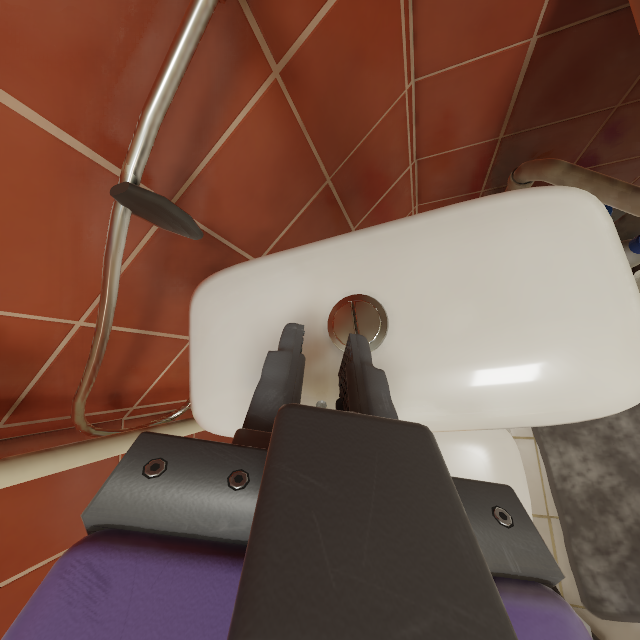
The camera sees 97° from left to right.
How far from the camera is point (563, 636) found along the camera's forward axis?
47mm

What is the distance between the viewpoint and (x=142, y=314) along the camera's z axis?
328mm

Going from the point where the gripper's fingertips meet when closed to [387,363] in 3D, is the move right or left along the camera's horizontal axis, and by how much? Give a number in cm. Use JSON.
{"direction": "right", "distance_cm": 5.1}

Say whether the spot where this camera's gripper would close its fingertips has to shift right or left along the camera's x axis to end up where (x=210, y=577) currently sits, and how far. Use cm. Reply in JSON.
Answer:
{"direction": "left", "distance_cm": 1.9}

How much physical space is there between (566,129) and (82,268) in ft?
2.285

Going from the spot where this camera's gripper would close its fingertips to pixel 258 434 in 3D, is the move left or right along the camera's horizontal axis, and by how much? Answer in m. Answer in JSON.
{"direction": "left", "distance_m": 0.019}

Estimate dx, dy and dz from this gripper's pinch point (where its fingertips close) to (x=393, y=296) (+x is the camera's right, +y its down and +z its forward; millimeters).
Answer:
(58, -36, 68)

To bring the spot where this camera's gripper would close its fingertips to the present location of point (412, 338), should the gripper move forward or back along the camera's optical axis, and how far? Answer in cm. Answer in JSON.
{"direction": "forward", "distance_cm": 5.8}

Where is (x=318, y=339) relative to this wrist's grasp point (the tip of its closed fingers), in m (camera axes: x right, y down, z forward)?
(-0.003, 0.000, 0.083)

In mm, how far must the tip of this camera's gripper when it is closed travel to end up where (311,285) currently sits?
106

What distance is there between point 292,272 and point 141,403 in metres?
0.365

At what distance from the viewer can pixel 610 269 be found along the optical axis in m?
0.183

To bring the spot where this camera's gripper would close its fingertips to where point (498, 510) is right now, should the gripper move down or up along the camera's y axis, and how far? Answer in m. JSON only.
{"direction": "down", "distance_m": 0.028}

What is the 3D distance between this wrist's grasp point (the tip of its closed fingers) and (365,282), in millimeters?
98

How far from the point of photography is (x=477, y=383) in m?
0.197

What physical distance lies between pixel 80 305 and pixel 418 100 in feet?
1.606

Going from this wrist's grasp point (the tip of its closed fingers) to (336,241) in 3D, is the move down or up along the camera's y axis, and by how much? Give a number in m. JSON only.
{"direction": "up", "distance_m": 0.088}

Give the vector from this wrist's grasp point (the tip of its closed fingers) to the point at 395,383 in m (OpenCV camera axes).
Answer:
(0.056, 0.032, 0.057)

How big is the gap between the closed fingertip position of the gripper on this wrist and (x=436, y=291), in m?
0.112

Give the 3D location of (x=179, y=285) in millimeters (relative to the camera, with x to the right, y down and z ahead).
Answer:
(-168, -41, 336)
